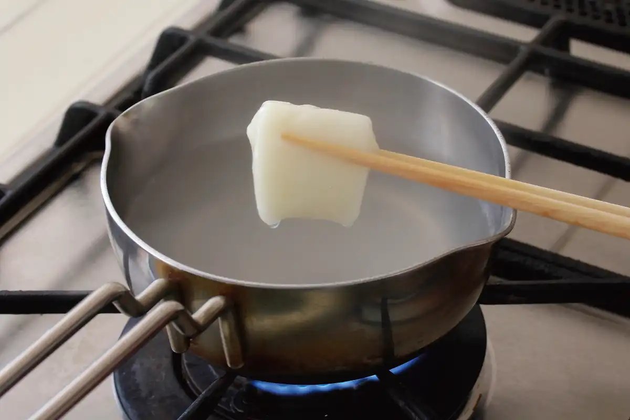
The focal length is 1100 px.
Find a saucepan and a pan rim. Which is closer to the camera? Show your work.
Saucepan: pixel (303, 262), depth: about 46.4 cm
Pan rim: pixel (305, 287), depth: about 34.1 cm
Depths: 34.1 < 46.4
Closer: pan rim
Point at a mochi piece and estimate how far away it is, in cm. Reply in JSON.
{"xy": [305, 166], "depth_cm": 43.4}
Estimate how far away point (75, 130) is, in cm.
52.0
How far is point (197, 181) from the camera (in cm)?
50.1
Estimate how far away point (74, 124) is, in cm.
51.9
